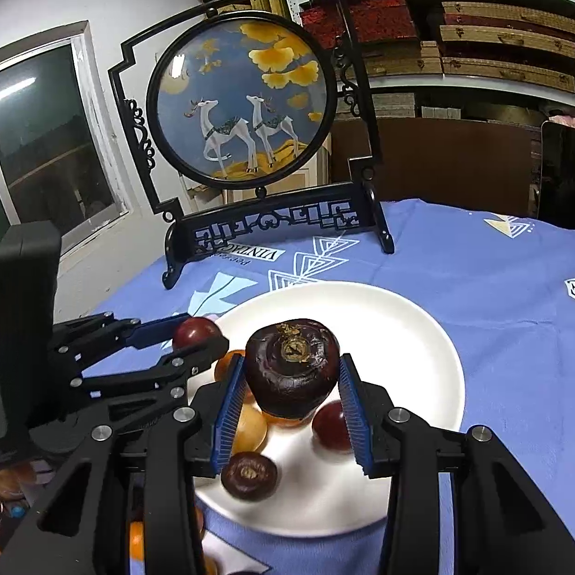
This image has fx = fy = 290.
**Using the dark fruit at x=251, y=474 as the anchor, which vertical direction in the image is the white plate at x=397, y=346? Answer up or down.**
up

**If the dark chestnut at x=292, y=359 were pushed to the white plate at x=397, y=346, would it move closer to the viewer or farther from the viewer?**
farther

**Horizontal direction for moving the dark chestnut to the blue cloth at x=500, y=301? (left/right)**
right

**In screen terms, is the dark fruit at x=251, y=474 up or down from the dark chestnut?**
down

**To bring the blue cloth at x=500, y=301 to the white plate at x=397, y=346, should the robot move it toward the left or the right side of the image?**
left

**So to get the dark fruit at x=251, y=474 to the blue cloth at x=500, y=301, are we moving it closer to the camera or farther from the camera?**
farther

**To get to the blue cloth at x=500, y=301, must the dark fruit at x=251, y=474 move right or left in the picture?**
right

